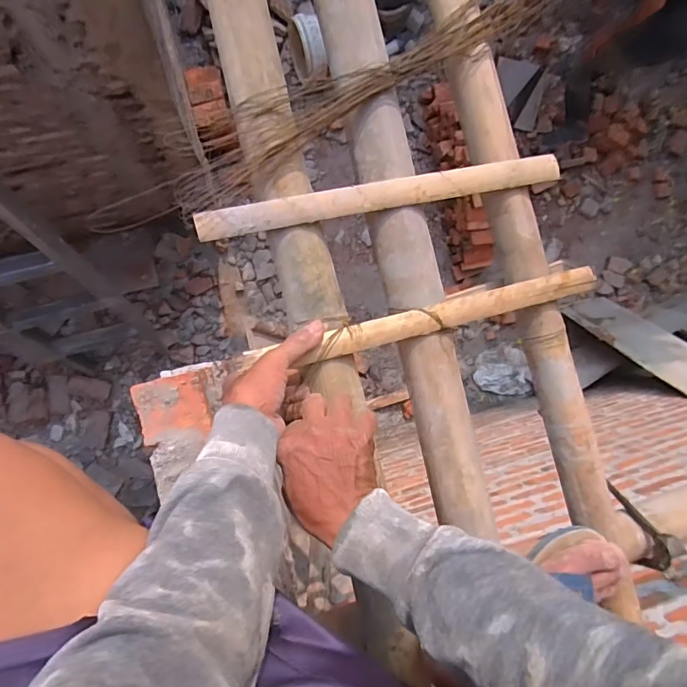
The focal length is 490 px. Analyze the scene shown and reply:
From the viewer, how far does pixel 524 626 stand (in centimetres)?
30.6

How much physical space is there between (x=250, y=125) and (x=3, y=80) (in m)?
1.189

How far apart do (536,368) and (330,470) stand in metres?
0.303

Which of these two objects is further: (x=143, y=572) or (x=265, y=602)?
(x=265, y=602)

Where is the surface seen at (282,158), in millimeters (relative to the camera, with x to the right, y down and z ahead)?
(-64, -193, 510)

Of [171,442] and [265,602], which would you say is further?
[171,442]

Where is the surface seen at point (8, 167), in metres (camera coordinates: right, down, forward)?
(-1.195, -0.627, 1.743)

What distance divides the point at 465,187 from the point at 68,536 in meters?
0.485

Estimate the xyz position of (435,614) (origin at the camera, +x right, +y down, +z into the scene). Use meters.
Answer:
(0.064, 0.187, 0.337)

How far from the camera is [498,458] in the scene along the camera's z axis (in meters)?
2.130

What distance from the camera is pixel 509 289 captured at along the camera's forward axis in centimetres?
54.7

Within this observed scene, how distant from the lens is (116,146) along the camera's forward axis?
1805 mm

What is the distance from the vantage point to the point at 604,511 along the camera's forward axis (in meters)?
0.580

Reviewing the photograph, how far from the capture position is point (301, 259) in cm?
51.2

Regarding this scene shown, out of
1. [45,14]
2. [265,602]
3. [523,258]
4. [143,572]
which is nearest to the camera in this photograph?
[143,572]

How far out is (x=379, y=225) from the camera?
1.786 feet

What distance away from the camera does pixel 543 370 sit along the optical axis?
0.580 meters

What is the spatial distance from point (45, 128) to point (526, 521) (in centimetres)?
190.5

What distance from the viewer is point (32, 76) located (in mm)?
1318

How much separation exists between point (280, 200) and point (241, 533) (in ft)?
1.055

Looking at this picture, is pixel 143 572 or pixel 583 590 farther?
pixel 583 590

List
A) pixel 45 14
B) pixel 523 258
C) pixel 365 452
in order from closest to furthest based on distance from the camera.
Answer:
pixel 365 452 → pixel 523 258 → pixel 45 14

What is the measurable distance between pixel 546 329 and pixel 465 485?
20.3 cm
